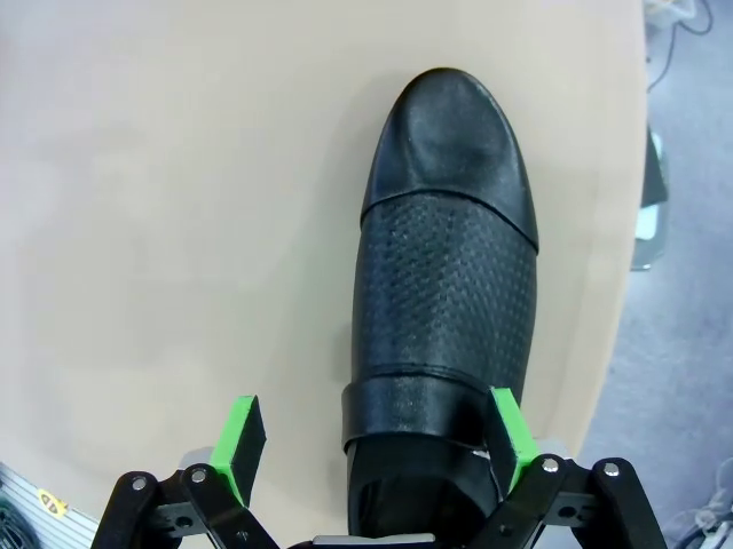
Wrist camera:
- How far into the scene is the surface at column 422, row 47, counting from the camera?
- ~20.0 centimeters
- Find the distance between the surface at column 308, row 223 and the camera.
- ~22.3 centimeters
- Estimate how far from the lens the surface at column 386, row 211 is.
- ~17.5 centimeters
- Estimate the distance from the camera to the surface at column 189, row 232.
- ~23.2 centimeters
